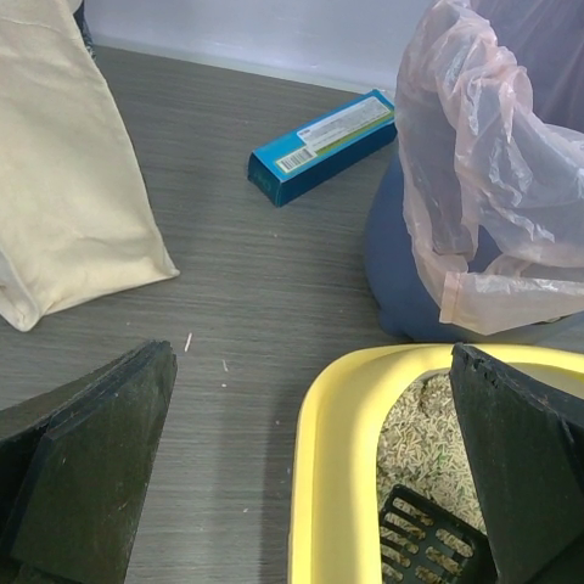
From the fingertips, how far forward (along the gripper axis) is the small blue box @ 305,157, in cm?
33.7 cm
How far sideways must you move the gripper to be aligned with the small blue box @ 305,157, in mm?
Left by 10 mm
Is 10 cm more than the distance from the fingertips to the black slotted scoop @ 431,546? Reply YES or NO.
NO
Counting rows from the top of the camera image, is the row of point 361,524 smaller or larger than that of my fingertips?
Larger
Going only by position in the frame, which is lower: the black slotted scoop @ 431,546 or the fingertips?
The black slotted scoop @ 431,546
